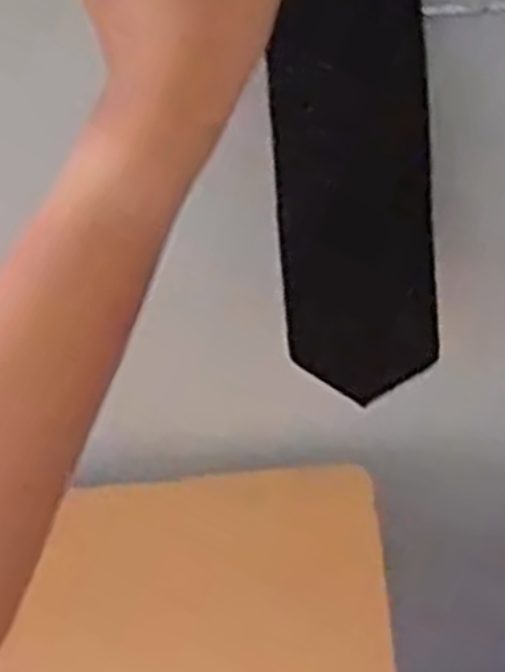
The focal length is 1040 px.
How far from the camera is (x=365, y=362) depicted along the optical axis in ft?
1.783

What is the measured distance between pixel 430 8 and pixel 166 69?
0.173 meters

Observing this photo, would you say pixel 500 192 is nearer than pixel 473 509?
Yes

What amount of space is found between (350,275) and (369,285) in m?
0.011

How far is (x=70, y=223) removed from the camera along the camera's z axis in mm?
310

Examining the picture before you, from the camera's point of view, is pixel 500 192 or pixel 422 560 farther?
pixel 422 560

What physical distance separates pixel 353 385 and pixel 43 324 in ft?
0.887

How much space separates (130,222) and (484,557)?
2.457ft

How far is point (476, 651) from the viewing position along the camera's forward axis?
1.010 meters

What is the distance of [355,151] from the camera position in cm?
45.3

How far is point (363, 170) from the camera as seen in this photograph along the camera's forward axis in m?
0.461

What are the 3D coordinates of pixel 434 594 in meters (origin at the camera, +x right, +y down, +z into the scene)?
(0.173, 0.245, 0.988)

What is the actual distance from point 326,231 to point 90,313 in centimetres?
19.2

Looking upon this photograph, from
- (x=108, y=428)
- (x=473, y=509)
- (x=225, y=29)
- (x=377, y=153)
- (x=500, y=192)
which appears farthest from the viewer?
(x=473, y=509)

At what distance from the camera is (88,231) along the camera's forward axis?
0.313 m

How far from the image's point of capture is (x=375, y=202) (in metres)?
0.473

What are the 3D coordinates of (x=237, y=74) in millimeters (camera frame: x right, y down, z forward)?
(-4, -81, 320)

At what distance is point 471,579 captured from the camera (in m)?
0.985

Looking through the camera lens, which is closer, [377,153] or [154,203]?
[154,203]

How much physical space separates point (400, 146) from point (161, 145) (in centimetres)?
16.4

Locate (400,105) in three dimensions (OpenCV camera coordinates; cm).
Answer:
(6.3, -9.8, 43.5)

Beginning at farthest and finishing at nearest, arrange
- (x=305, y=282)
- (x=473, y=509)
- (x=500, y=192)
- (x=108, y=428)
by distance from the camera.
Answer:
(x=473, y=509), (x=108, y=428), (x=500, y=192), (x=305, y=282)

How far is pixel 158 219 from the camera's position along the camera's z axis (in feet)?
1.066
